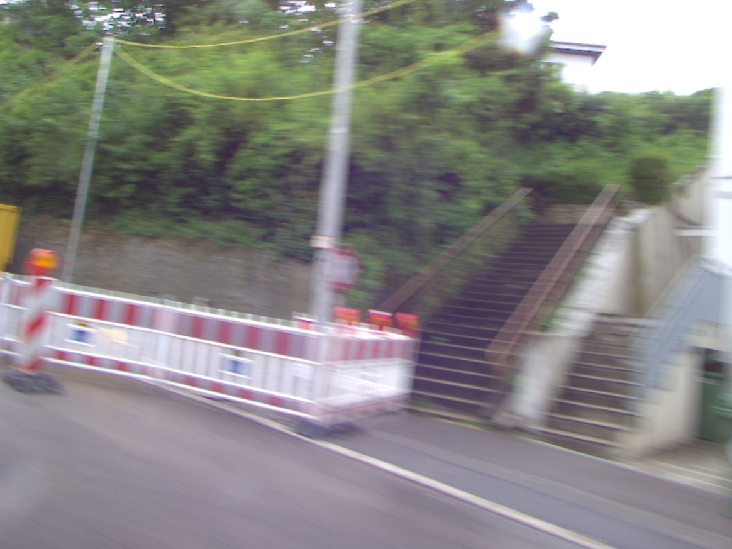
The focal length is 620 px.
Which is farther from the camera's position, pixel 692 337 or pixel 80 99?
pixel 80 99

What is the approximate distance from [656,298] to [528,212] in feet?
12.2

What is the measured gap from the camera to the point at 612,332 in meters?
9.98

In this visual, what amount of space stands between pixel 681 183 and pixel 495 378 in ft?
37.2

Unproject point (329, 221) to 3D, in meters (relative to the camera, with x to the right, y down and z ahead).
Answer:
(-0.56, -0.77, 9.45)

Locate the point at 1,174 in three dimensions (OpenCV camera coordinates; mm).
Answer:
(-8810, -2325, 15008)

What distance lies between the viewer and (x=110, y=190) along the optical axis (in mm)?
13825

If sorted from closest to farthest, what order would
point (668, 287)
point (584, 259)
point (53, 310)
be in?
1. point (53, 310)
2. point (584, 259)
3. point (668, 287)

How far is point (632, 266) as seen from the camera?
1389cm

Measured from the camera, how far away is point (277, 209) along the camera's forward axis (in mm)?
11083

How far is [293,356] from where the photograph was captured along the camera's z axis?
22.2 feet

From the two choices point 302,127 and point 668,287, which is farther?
point 668,287

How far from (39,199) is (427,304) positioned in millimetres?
10459

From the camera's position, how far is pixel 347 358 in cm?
690

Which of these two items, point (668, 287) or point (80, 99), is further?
point (668, 287)

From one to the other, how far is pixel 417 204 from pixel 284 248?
2.53m

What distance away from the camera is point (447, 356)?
9.97 m

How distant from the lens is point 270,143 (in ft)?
36.3

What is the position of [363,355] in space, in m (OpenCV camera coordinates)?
(-0.03, 0.92, 7.26)

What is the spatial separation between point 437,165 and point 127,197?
22.5 feet

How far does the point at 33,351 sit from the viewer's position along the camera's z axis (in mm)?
6885

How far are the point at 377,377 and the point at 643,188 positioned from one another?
1107 cm

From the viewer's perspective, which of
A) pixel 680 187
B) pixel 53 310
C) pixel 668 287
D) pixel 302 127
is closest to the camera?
pixel 53 310
